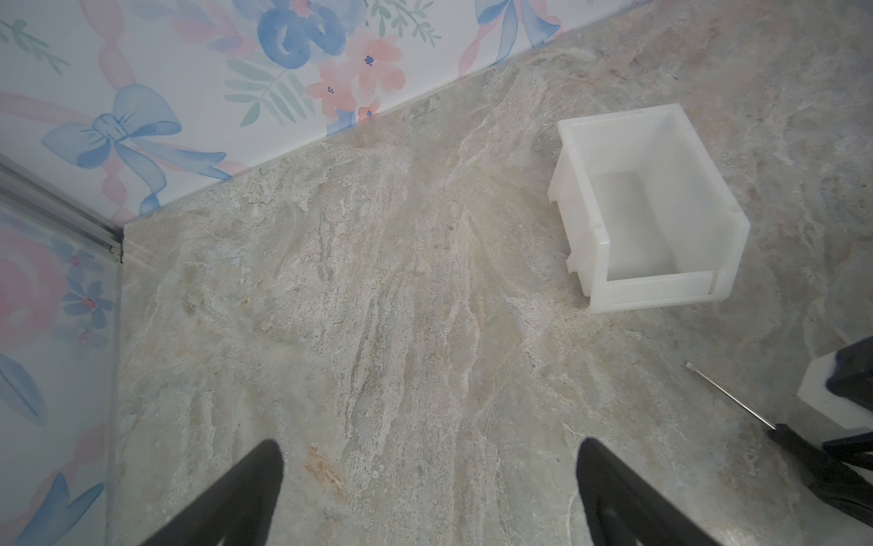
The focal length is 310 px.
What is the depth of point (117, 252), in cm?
42.4
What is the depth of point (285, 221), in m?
0.401
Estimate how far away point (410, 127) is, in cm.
44.3
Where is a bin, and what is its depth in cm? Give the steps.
Pixel: (582, 213)
Edges: (634, 109), (662, 306)
Size in the image = √((662 − 634)² + (306 − 109)²) = 199 px
Real size ≈ 18.3 cm
Distance from the camera = focal length × real size ÷ size in the image = 310 × 18.3 ÷ 199 = 28.5 cm
